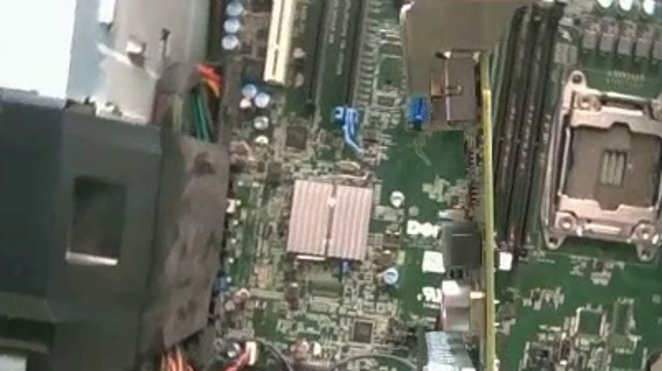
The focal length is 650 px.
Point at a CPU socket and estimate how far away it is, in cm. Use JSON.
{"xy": [614, 140], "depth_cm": 37.5}
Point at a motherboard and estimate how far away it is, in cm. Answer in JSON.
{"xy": [636, 78], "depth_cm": 37.5}
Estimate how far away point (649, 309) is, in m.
0.386
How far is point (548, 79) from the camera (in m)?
0.372
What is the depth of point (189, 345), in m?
0.337
